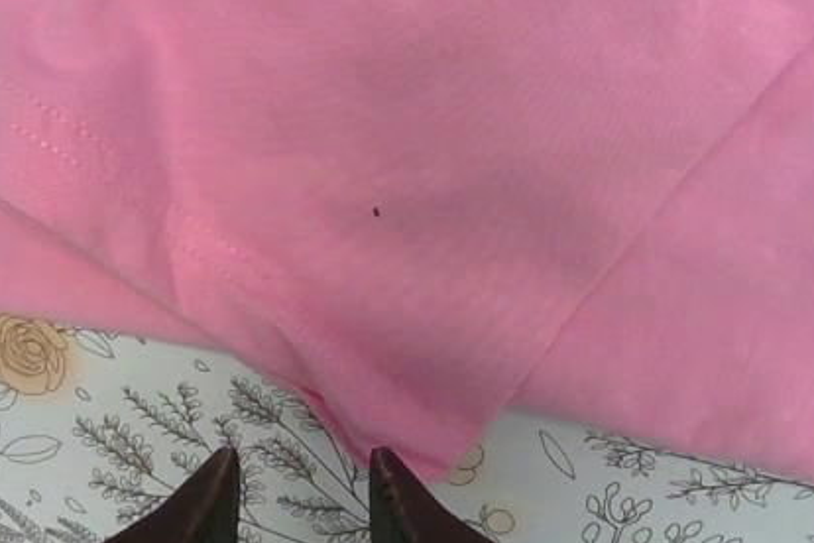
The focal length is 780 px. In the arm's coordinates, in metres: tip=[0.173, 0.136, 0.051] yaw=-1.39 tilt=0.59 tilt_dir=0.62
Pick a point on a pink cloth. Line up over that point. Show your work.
Pink cloth: pixel (423, 150)
Going straight down, the gripper lands at: (343, 403)
Offset right in the picture: about 0.017 m
Offset up in the picture: about 0.057 m
Picture right, in the arm's axes = (cos(yaw), sin(yaw)) = (cos(-1.39), sin(-1.39)) = (0.180, -0.984)
Picture up, in the arm's axes = (-sin(yaw), cos(yaw)) = (0.984, 0.180)
Move = offset right * picture right + offset up * picture up = 0.017 * (0.180, -0.984) + 0.057 * (0.984, 0.180) = (0.059, -0.006) m
New position = tip + move = (0.173, 0.136) + (0.059, -0.006) = (0.232, 0.130) m
Length of the move = sqrt(0.059^2 + (-0.006)^2) = 0.059 m
Lined up to begin with (within 0.02 m)? 0.059 >= 0.02, so no
